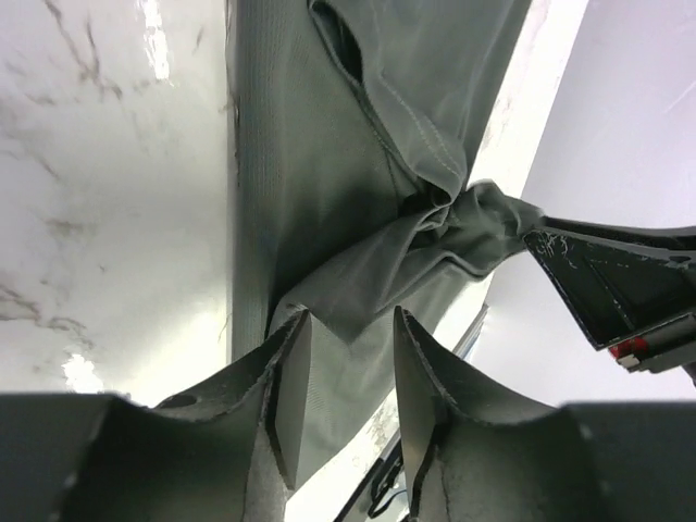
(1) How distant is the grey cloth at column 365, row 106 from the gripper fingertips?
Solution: That's about 8.3 centimetres.
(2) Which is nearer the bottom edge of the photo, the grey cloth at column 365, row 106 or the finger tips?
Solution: The finger tips are closer to the bottom edge than the grey cloth at column 365, row 106.
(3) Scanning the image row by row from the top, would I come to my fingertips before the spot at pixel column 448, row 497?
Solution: Yes.
